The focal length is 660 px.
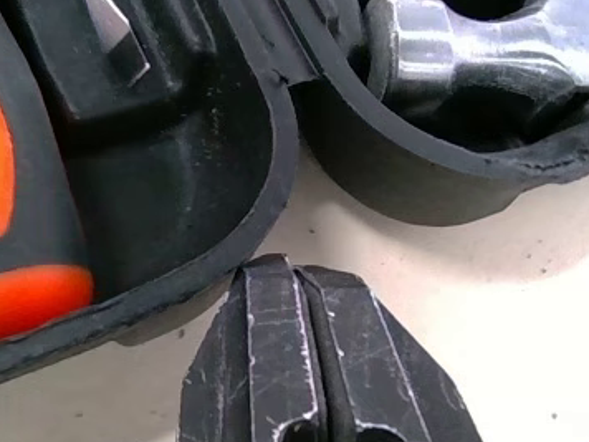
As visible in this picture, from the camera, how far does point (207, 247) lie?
108 millimetres

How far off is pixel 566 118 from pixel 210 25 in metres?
0.070

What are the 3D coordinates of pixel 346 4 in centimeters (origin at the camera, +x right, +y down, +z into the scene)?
(0.9, -4.0, 12.3)

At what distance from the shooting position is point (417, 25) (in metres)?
0.124

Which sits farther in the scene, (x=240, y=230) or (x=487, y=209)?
(x=487, y=209)

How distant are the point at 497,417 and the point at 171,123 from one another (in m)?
0.080

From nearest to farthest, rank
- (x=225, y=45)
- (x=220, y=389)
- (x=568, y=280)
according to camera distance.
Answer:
(x=220, y=389) → (x=225, y=45) → (x=568, y=280)

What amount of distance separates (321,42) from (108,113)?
0.039 metres

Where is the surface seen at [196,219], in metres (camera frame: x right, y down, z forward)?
(-0.017, 0.000, 0.116)

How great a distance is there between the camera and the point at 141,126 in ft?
0.393

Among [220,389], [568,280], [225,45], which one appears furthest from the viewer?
[568,280]

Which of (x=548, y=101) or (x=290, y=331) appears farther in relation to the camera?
(x=548, y=101)

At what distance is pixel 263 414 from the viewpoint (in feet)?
0.210

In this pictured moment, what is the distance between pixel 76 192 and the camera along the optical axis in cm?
11.8

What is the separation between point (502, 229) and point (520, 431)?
1.62 inches

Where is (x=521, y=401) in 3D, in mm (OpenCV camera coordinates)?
(42, 33, 122)

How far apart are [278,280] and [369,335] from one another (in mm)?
17

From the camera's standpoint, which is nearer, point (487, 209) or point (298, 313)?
point (298, 313)

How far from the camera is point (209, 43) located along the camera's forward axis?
117 mm

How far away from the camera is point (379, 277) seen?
0.128 meters

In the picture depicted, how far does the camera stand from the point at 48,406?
0.104 metres

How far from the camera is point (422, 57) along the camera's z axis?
0.121 meters
